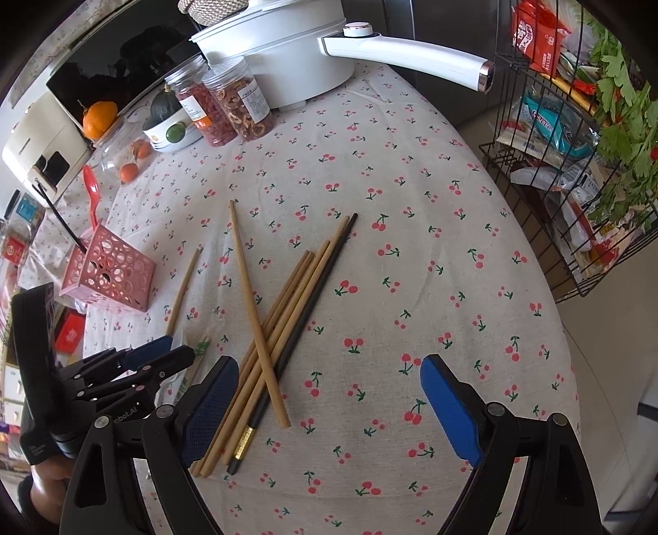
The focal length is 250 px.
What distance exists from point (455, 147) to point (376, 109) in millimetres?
122

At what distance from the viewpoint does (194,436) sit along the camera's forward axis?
0.064 metres

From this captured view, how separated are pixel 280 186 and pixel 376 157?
4.22 inches

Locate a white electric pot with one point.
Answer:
(288, 54)

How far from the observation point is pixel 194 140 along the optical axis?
12.90 inches

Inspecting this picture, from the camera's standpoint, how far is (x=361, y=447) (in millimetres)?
150

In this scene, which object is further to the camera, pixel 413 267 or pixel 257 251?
pixel 257 251

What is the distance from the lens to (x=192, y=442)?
62mm

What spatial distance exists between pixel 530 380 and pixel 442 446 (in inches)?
3.18

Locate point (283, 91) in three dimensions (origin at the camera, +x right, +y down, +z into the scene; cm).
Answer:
(-6.5, -27.3, 26.6)

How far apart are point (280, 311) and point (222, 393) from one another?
11.1cm

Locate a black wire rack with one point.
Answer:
(576, 144)

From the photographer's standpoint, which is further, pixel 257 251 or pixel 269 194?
pixel 269 194

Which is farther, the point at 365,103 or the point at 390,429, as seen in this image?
the point at 365,103

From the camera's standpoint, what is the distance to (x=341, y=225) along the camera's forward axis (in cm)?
21.5

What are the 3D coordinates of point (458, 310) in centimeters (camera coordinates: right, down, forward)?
(9.4, 1.5, 17.0)

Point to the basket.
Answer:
[109,272]

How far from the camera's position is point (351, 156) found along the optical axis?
0.810 ft

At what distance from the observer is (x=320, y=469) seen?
0.491ft

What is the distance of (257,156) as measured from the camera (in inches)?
11.00
